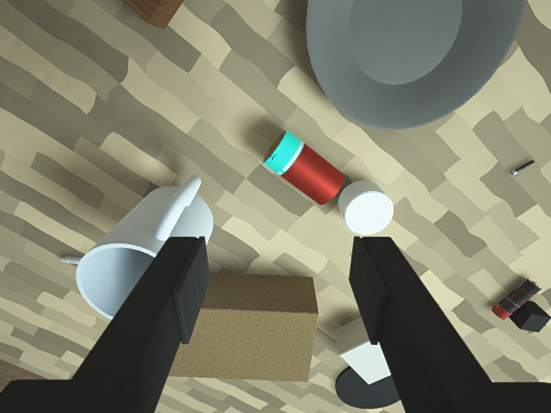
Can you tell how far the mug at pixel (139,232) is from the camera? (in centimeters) Somewhere near 19.0cm.
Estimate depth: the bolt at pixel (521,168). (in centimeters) Roughly 25.0cm from the viewpoint.
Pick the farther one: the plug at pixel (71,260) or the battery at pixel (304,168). The plug.
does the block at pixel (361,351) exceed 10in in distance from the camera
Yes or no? Yes
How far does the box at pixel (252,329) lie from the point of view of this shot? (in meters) Its depth is about 0.270m.
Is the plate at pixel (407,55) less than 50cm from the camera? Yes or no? Yes
